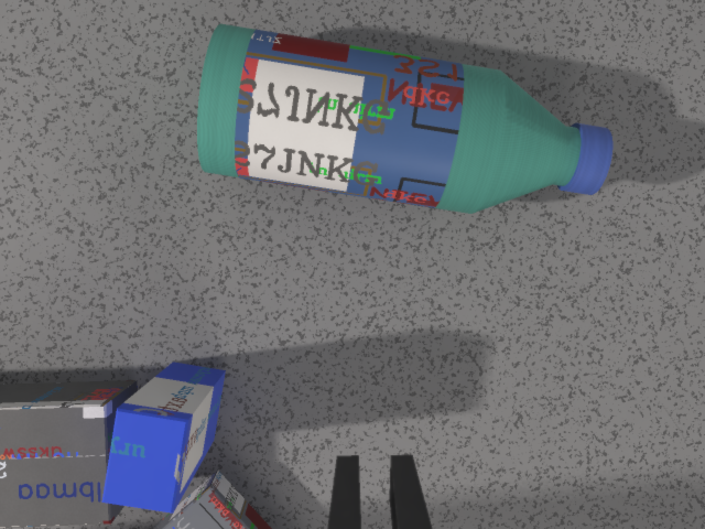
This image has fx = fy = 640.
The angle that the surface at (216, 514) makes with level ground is 0 deg.
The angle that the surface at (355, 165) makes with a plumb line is 48 deg.
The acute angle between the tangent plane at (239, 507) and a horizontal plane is 90 deg.
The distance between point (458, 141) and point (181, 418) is 6 inches.
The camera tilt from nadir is 4 deg.
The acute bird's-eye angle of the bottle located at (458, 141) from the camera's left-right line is 9 deg.
